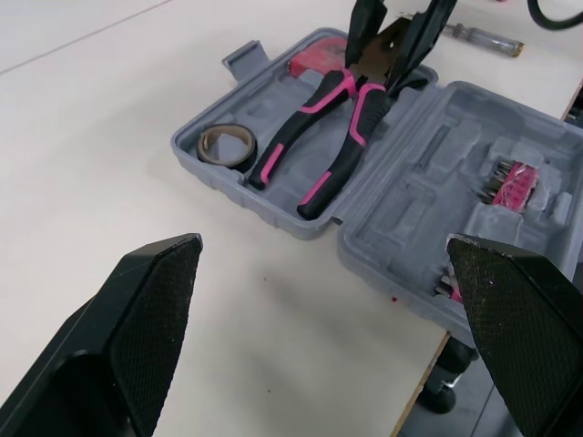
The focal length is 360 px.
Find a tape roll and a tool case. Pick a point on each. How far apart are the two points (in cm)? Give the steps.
Tape roll: at (241, 163), depth ≈ 23.7 cm
Tool case: at (438, 146), depth ≈ 25.0 cm
Offset in the image plane ≈ 13.7 cm
Depth offset = 25.0 - 23.7 = 1.3 cm
Distance = √(offset in the image plane² + depth offset²) = √(13.7² + 1.3²) = 13.8 cm
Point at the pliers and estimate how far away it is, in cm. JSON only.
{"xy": [412, 43], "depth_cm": 22.1}
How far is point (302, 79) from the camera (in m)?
0.292
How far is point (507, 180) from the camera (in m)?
0.234
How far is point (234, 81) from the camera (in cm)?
30.5
